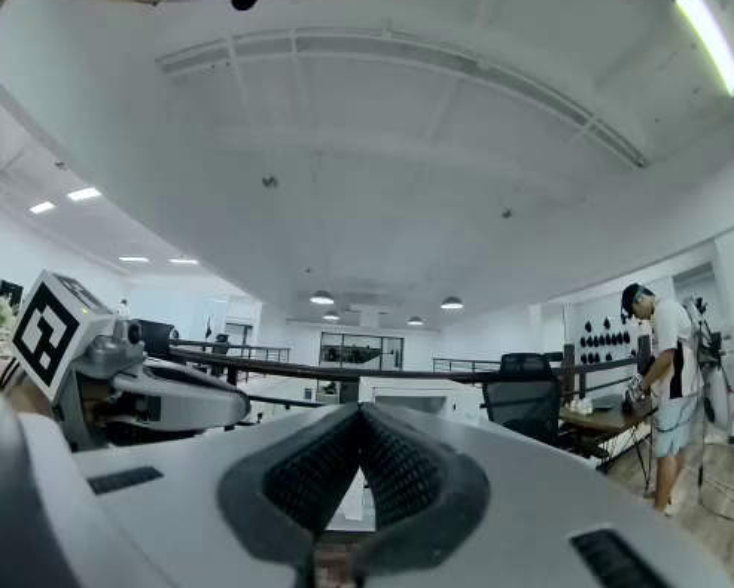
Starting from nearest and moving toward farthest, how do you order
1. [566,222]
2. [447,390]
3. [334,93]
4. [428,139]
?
[447,390] → [334,93] → [428,139] → [566,222]

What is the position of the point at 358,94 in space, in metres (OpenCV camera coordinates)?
(-0.095, -2.102, 1.904)

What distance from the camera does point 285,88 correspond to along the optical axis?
1.782 metres

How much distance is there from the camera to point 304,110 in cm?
206.5

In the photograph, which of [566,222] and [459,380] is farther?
[566,222]

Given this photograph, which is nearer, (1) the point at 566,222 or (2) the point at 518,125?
(2) the point at 518,125

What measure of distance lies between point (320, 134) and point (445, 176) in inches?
71.11

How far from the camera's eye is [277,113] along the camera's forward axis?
2067 mm

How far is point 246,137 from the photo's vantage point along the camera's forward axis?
7.532 feet

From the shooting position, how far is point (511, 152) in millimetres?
2343

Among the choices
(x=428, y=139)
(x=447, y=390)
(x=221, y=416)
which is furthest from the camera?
(x=428, y=139)

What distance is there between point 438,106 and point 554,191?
2399 millimetres

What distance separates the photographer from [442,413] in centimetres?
79.1

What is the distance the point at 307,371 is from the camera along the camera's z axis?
1244 millimetres

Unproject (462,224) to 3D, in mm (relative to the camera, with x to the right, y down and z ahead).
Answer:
(1799, -1321, 3951)

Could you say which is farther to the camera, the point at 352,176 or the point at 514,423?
the point at 352,176

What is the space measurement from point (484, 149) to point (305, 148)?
2.314 metres

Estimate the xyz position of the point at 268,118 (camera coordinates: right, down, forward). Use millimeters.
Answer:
(-1147, -2049, 2102)

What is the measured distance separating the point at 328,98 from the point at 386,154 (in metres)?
1.023

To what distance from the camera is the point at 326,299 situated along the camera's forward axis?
190.57 inches

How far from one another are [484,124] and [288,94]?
2211 mm

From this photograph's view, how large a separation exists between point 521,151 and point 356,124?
2.127 meters

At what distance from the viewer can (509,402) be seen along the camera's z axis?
3.722 ft
